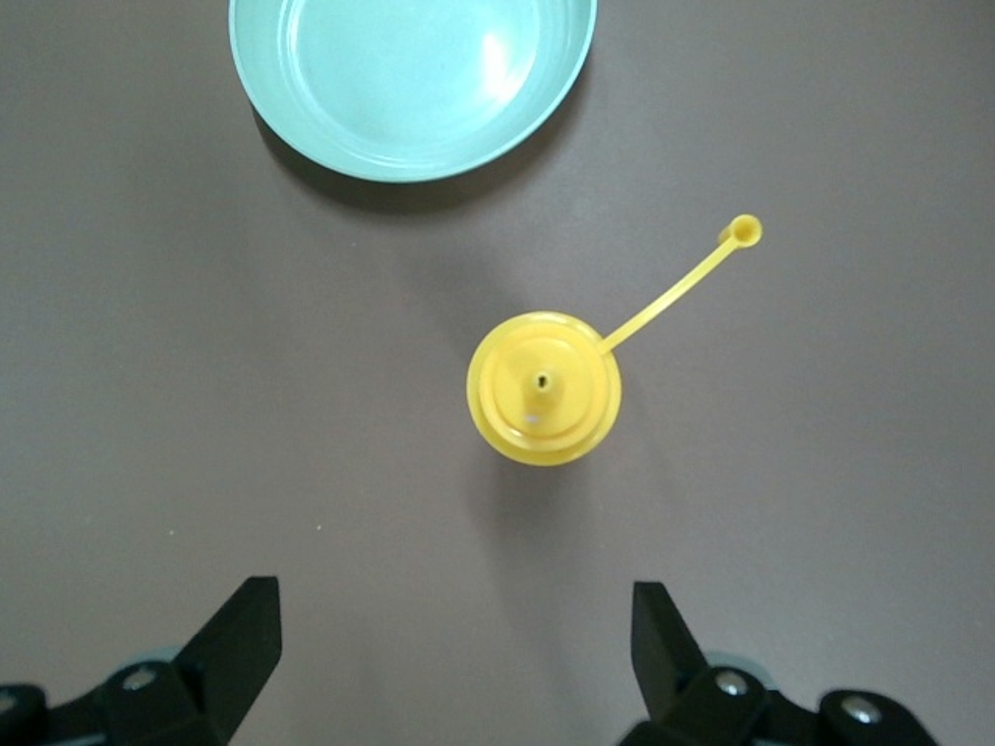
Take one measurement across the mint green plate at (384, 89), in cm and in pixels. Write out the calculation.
Actual size ≈ 17.2 cm
Edge pixels: (246, 90), (568, 90)
Size in pixels = 568 - 246 = 322 px
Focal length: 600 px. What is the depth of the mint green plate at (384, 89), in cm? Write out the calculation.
Depth = focal length * actual size / size in pixels = 600 * 17.2 / 322 = 32.0 cm
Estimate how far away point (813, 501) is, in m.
0.306
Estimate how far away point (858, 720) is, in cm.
9.2
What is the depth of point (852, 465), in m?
0.307
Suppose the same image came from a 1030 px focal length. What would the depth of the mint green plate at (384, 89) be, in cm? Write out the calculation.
Depth = focal length * actual size / size in pixels = 1030 * 17.2 / 322 = 55.0 cm
